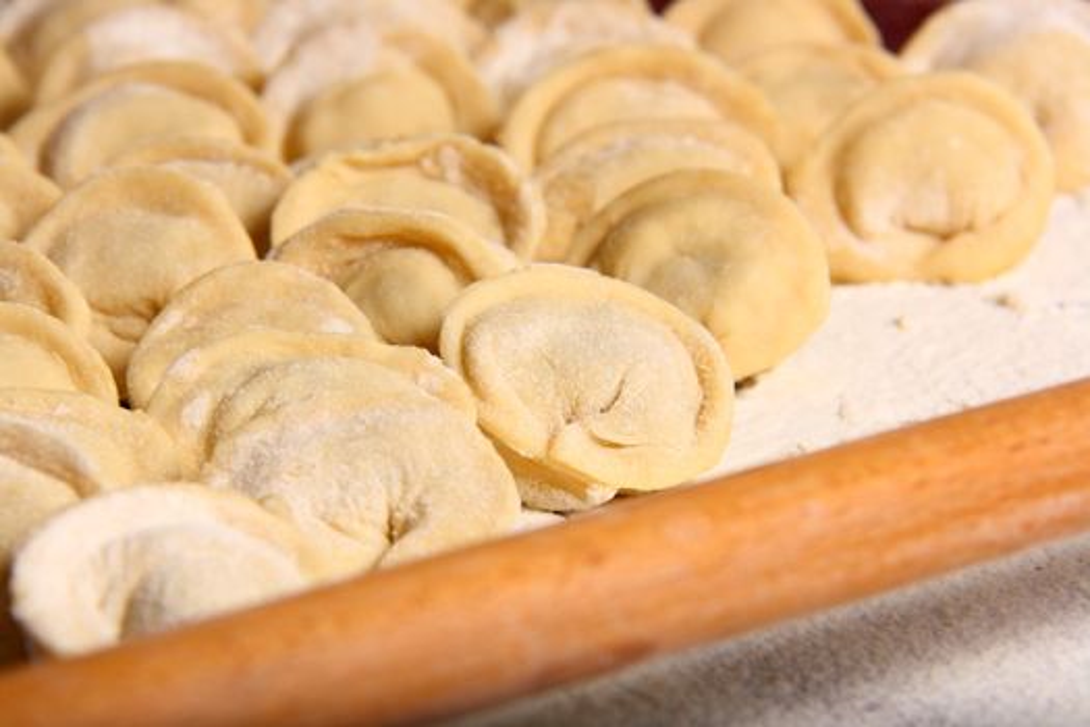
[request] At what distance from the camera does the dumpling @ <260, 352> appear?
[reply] ~379 millimetres
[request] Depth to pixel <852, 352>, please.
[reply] ~434 millimetres
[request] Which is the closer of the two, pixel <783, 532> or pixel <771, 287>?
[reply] pixel <783, 532>
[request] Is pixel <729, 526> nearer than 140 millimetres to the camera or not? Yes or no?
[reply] no
